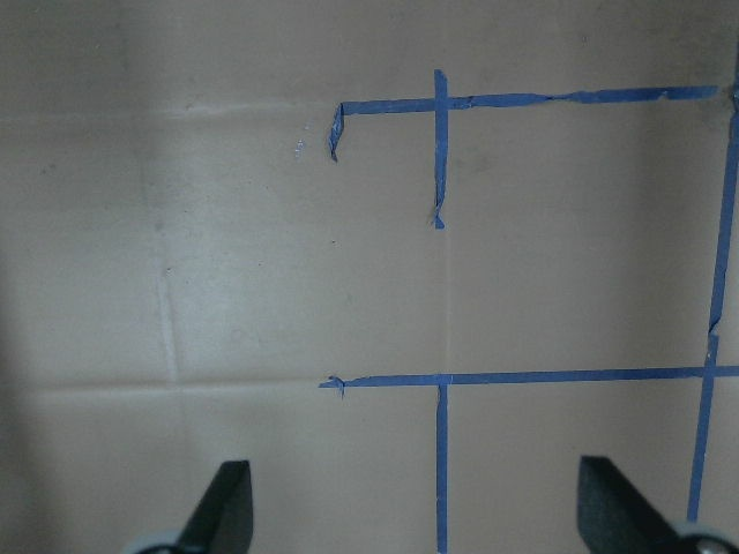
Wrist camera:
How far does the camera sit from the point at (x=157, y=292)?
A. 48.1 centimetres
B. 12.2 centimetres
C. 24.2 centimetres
A
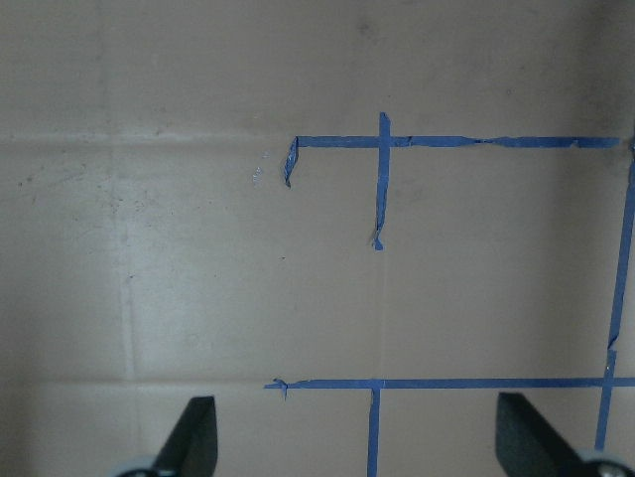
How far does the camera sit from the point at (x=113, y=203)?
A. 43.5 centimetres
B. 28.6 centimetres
A
